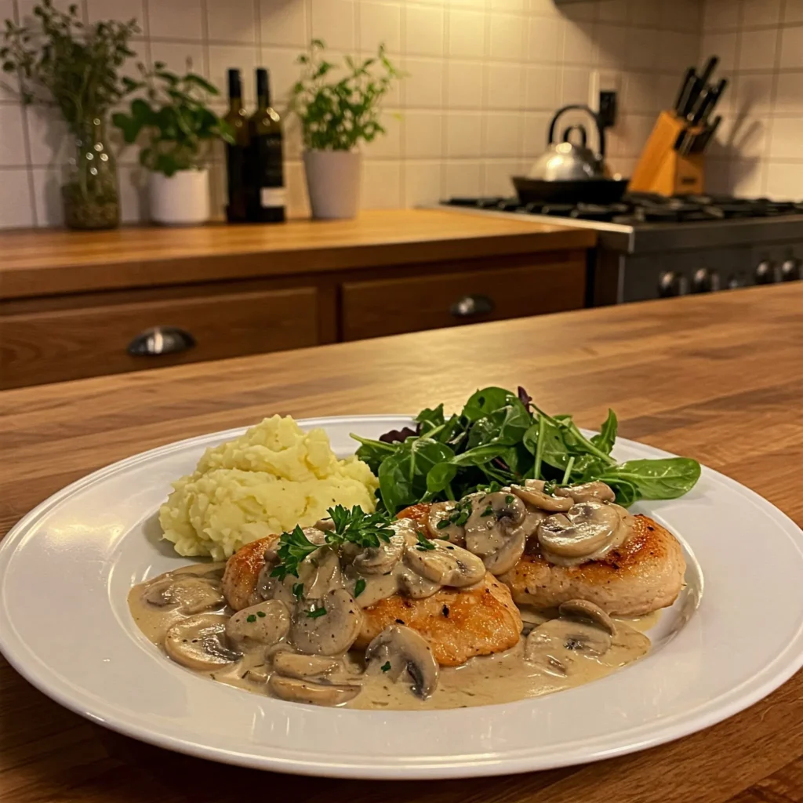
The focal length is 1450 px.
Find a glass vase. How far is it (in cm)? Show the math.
Pixel: (92, 181)
Opposite edges: (91, 228), (92, 118)
Size in pixels = √((92 − 91)² + (228 − 118)²) = 110 px
Physical size ≈ 20.9 cm
Distance = focal length × physical size / size in pixels = 1450 × 20.9 / 110 = 275.5 cm
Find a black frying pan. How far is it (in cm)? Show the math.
Pixel: (570, 190)
Opposite edges: (515, 190), (624, 190)
Size in pixels = 624 − 515 = 109 px
Physical size ≈ 23.5 cm
Distance = focal length × physical size / size in pixels = 1450 × 23.5 / 109 = 312.6 cm
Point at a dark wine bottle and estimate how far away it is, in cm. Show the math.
Pixel: (266, 158)
Opposite edges: (263, 70), (267, 223)
Size in pixels = √((267 − 263)² + (223 − 70)²) = 153 px
Physical size ≈ 30.7 cm
Distance = focal length × physical size / size in pixels = 1450 × 30.7 / 153 = 290.9 cm
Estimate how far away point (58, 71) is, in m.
2.682
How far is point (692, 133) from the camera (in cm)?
364.1
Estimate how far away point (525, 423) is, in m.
1.488
